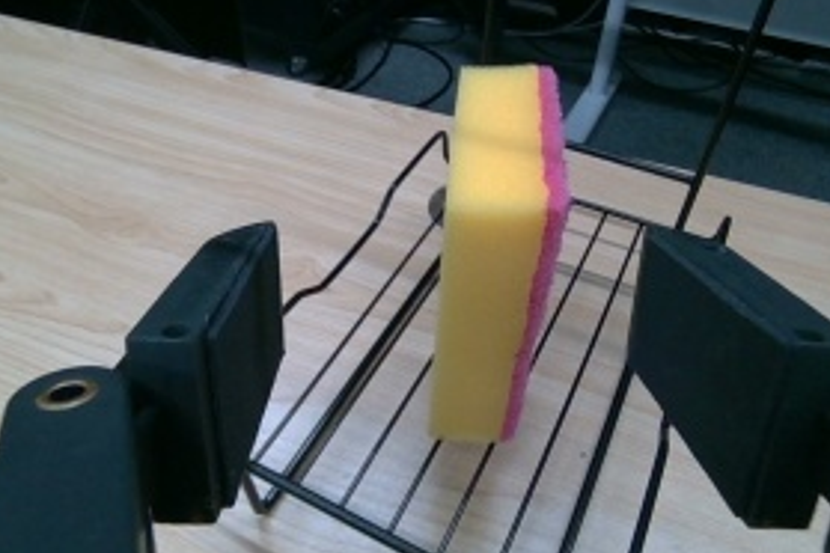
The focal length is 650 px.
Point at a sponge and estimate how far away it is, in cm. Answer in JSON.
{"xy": [507, 200], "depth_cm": 15.6}
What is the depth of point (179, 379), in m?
0.069
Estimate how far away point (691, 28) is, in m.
1.837
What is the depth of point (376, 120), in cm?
44.0
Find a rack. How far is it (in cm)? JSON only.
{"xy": [477, 509], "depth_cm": 24.5}
